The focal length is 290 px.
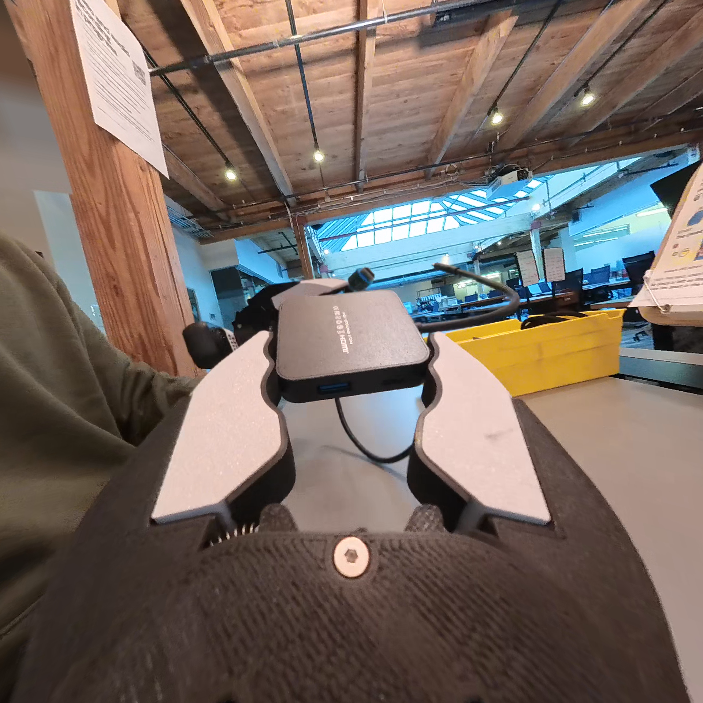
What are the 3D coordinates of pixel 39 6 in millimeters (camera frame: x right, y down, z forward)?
(-800, -885, 756)

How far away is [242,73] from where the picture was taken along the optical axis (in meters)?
2.76

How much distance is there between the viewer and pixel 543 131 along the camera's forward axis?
481.4 centimetres

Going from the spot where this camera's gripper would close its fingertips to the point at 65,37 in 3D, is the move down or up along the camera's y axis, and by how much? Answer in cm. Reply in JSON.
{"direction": "up", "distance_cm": 80.2}

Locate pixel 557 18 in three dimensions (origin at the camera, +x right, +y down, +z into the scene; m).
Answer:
(2.044, -3.305, 2.927)

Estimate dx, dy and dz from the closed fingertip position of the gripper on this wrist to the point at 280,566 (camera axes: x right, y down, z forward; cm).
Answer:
(-1.2, 4.3, -9.6)

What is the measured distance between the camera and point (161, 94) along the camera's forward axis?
113.56 inches

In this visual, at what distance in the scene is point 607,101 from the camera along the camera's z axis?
427.4cm

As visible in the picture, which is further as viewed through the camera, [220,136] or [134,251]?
[220,136]

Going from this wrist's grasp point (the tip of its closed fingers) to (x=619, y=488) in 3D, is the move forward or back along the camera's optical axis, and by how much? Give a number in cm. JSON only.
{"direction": "forward", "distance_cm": 7.6}

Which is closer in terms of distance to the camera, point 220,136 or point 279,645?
point 279,645

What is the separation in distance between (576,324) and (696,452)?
242 millimetres

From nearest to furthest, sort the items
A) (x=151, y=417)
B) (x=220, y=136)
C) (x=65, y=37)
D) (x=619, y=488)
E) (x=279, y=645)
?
(x=279, y=645), (x=619, y=488), (x=151, y=417), (x=65, y=37), (x=220, y=136)

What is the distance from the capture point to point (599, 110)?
4414 mm

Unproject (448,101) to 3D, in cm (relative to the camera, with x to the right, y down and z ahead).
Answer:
(124.8, -321.2, 378.5)

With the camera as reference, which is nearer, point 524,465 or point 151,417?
point 524,465

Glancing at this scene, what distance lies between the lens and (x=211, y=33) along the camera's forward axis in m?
2.19

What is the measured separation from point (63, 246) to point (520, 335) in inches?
143.32

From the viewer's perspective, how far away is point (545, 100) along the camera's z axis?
387.0cm

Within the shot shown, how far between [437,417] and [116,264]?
1.03 meters

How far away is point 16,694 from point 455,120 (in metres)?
5.02

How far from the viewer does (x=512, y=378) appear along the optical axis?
1.486 ft

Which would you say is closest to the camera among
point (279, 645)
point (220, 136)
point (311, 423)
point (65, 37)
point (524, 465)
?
point (279, 645)

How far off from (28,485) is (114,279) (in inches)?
31.29

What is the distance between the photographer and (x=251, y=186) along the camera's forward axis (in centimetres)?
481.3

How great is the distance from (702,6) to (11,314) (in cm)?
607.7

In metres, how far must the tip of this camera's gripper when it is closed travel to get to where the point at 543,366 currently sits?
0.43
